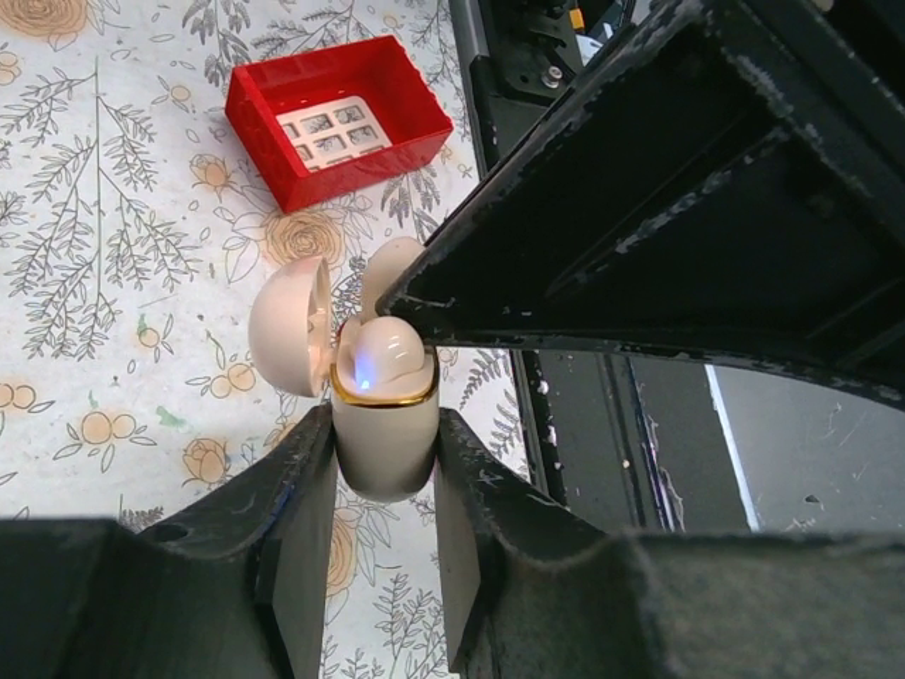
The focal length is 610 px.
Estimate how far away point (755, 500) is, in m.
0.347
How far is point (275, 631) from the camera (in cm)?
6.9
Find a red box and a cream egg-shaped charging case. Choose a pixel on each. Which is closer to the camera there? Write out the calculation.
Red box: at (362, 70), depth ≈ 33.5 cm
Cream egg-shaped charging case: at (379, 368), depth ≈ 11.8 cm
Compare the depths: 11.8 < 33.5
Closer: cream egg-shaped charging case
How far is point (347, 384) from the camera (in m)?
0.118
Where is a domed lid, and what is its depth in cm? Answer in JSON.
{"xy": [292, 304], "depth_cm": 11.6}
